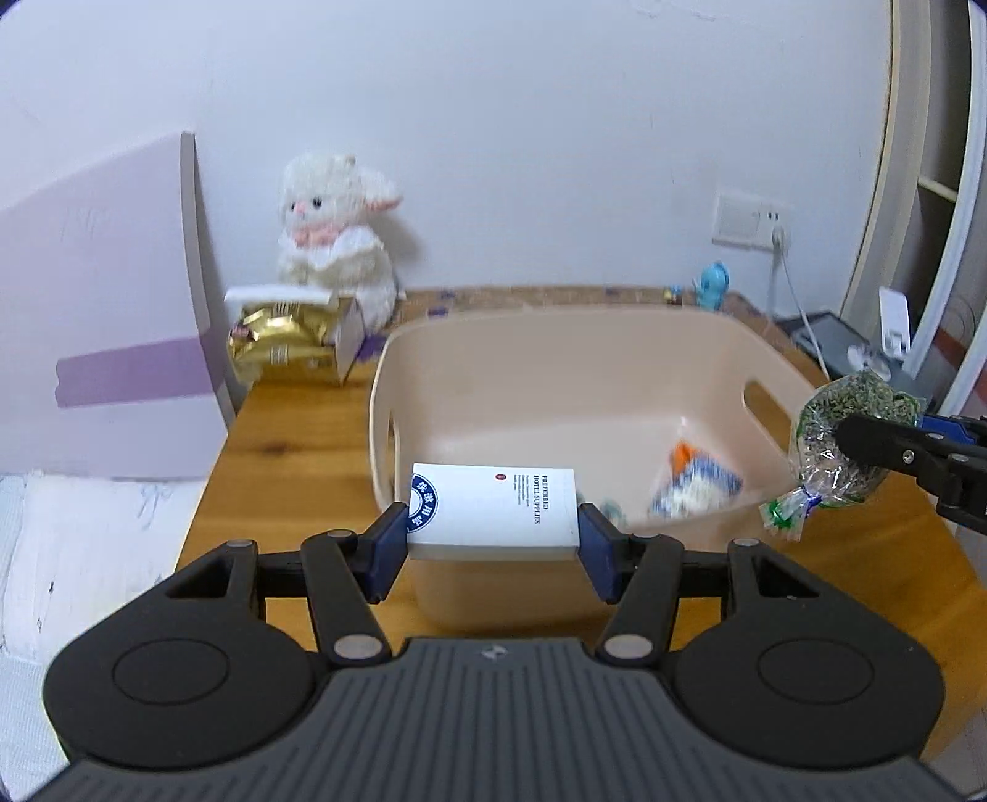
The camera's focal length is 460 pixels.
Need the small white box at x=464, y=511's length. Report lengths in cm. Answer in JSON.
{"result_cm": 5.5}
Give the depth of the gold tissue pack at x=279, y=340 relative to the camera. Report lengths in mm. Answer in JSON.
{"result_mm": 450}
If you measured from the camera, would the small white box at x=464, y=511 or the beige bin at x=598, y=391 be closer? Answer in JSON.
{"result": "small white box"}
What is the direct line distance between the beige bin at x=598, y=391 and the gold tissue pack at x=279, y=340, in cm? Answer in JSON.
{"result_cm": 32.9}
